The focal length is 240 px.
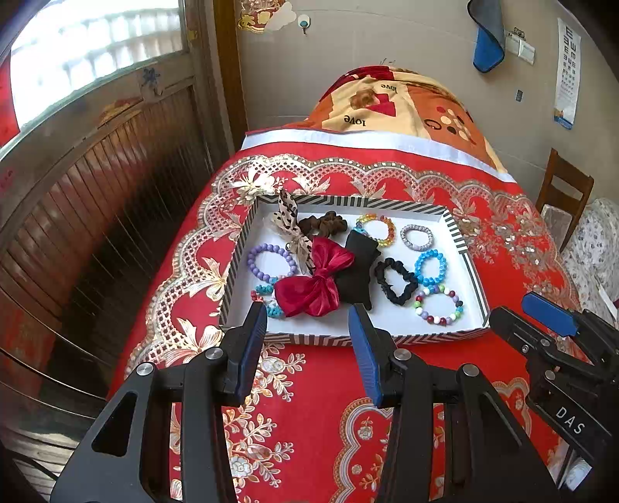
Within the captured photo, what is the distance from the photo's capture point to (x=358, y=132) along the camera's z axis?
0.48 metres

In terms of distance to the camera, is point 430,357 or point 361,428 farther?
point 430,357

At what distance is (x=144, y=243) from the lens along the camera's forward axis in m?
0.43

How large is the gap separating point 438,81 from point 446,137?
30.0cm

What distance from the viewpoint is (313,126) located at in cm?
49.0

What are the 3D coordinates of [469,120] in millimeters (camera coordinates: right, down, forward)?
(518, -421, 535)

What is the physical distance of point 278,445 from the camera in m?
0.18

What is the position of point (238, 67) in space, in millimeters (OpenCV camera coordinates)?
(-228, -621, 594)

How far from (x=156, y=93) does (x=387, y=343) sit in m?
0.58

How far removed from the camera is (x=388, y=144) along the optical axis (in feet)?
1.50

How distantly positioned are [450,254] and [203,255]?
391 mm

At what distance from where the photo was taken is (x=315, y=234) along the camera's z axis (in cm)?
35.7

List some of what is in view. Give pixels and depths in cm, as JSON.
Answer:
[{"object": "tray", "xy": [462, 249], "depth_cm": 30.9}]

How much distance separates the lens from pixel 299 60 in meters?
0.58

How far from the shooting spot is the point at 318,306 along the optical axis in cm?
26.0

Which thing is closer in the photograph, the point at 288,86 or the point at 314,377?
the point at 314,377

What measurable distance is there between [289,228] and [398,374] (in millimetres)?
290

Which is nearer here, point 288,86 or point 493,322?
point 493,322
